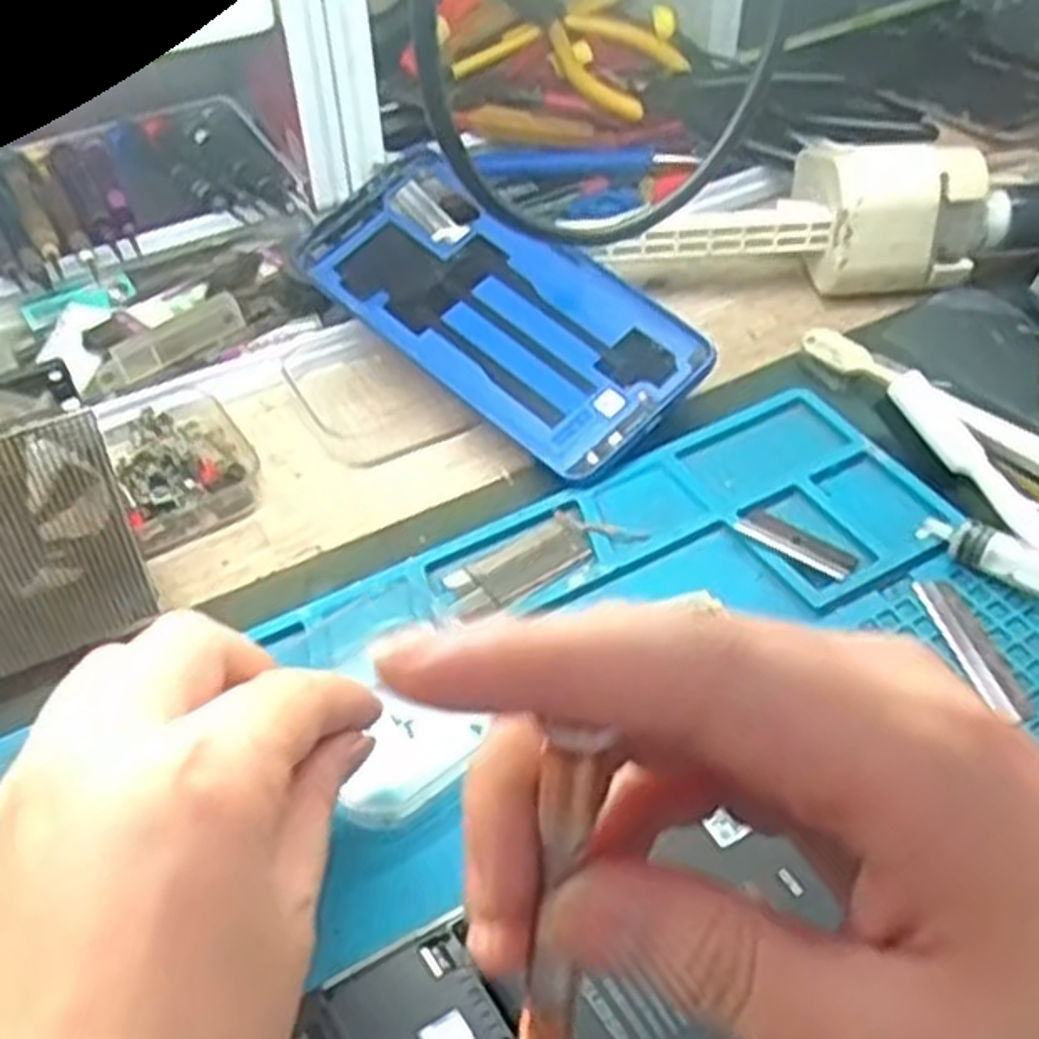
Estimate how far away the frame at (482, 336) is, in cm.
43.2
